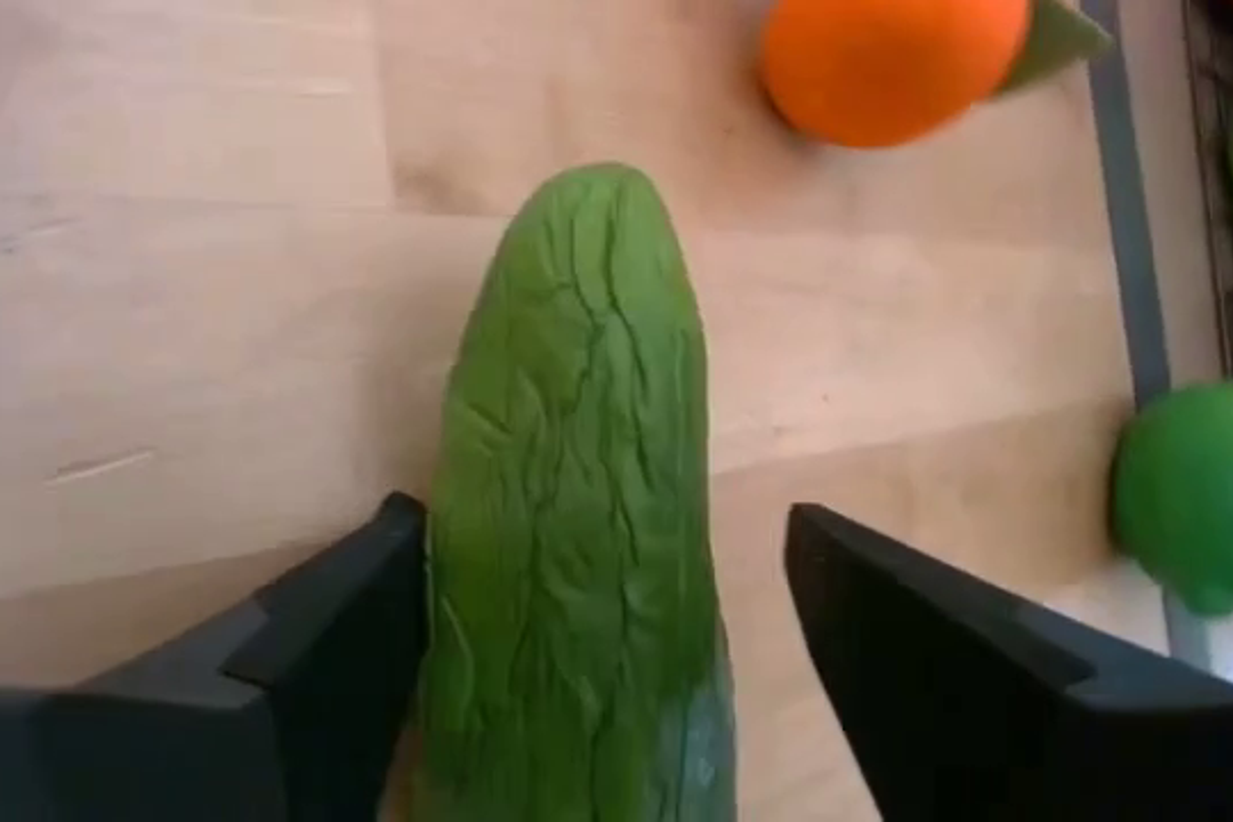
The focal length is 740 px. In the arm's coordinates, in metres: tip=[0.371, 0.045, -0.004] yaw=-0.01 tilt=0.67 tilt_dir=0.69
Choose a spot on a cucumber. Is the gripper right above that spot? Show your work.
Cucumber: at (578, 503)
Where the gripper would land: (606, 546)
Offset right in the picture ≈ -0.020 m
Offset up in the picture ≈ 0.008 m
Picture right, in the arm's axes = (cos(yaw), sin(yaw)) = (cos(-0.01), sin(-0.01)) = (1.000, -0.010)
Picture up, in the arm's axes = (-sin(yaw), cos(yaw)) = (0.010, 1.000)
Move = offset right * picture right + offset up * picture up = -0.020 * (1.000, -0.010) + 0.008 * (0.010, 1.000) = (-0.020, 0.008) m
Target = tip + move = (0.371, 0.045) + (-0.020, 0.008) = (0.351, 0.053) m
Length of the move = sqrt((-0.020)^2 + 0.008^2) = 0.022 m
Lined up (within 0.02 m)? 0.022 >= 0.02, so no
